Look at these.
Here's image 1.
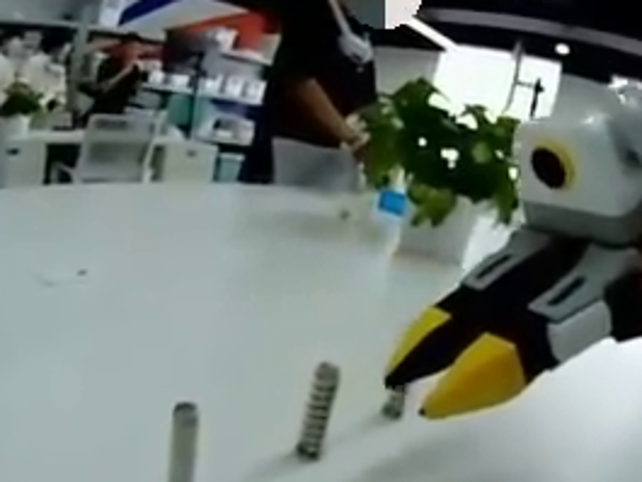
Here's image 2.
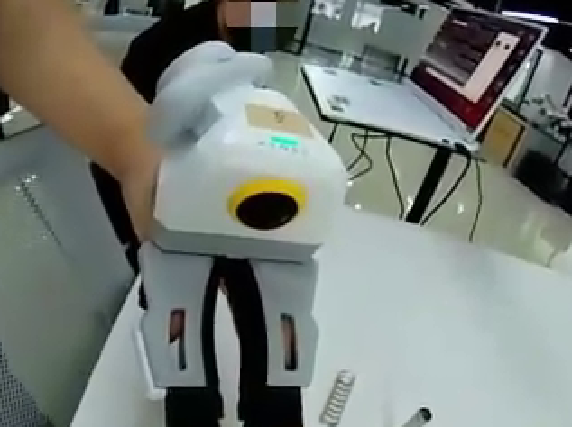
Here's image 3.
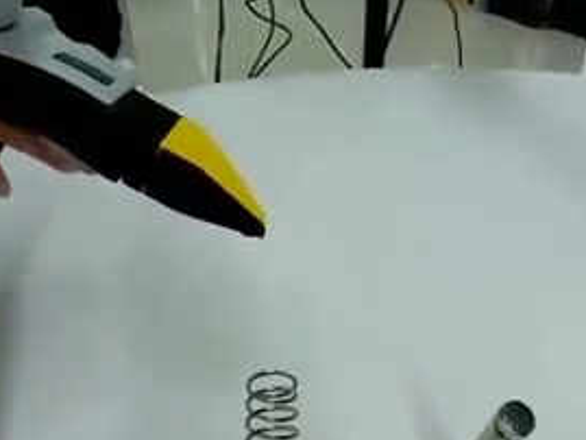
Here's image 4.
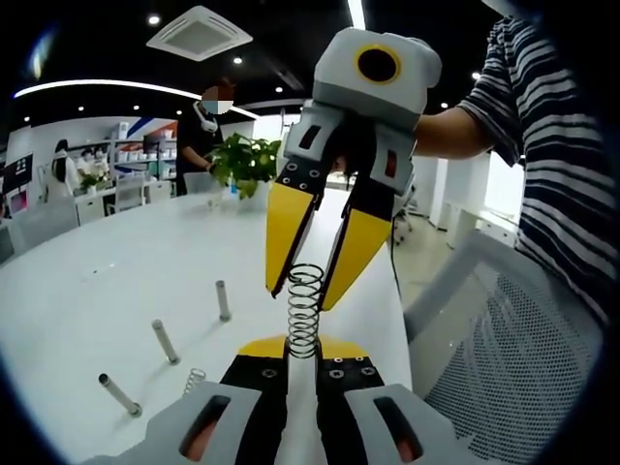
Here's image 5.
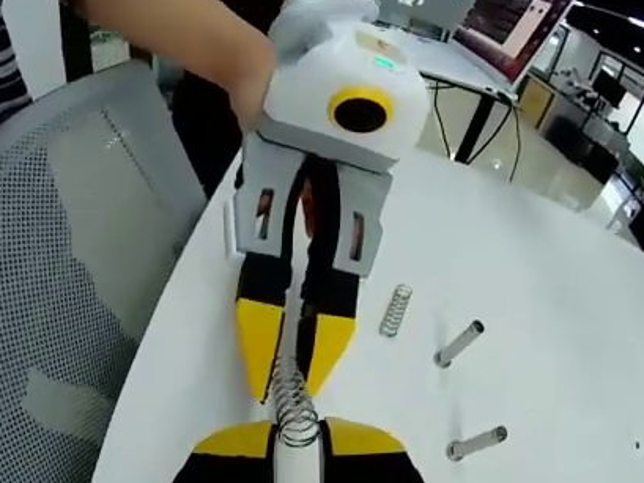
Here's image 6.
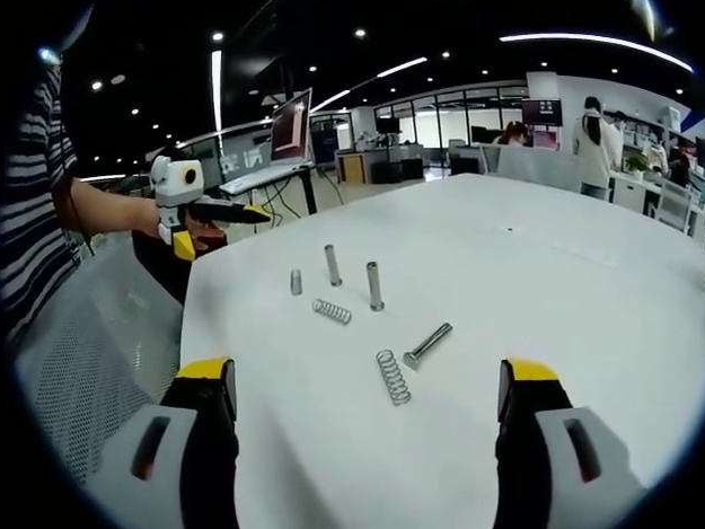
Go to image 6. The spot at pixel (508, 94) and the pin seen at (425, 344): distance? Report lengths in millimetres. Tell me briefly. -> Around 5827 millimeters.
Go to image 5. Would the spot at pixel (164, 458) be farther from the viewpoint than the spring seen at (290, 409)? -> Yes.
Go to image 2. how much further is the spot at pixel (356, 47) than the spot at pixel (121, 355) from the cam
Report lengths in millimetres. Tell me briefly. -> 4668 millimeters, approximately.
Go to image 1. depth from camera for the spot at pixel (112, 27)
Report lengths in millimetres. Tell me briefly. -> Approximately 4533 millimeters.
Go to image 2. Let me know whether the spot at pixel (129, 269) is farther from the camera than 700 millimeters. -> No.
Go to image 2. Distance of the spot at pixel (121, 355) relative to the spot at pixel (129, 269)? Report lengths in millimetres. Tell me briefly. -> 107 millimeters or so.
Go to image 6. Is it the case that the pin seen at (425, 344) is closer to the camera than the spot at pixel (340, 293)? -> Yes.
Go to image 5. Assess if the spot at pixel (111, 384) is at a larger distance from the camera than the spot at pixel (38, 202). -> Yes.
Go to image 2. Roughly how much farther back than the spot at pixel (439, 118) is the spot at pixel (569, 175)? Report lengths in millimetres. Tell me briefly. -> Around 3287 millimeters, I think.
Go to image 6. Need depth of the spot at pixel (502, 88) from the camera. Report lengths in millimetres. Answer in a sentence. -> The spot at pixel (502, 88) sits about 3321 millimeters away.
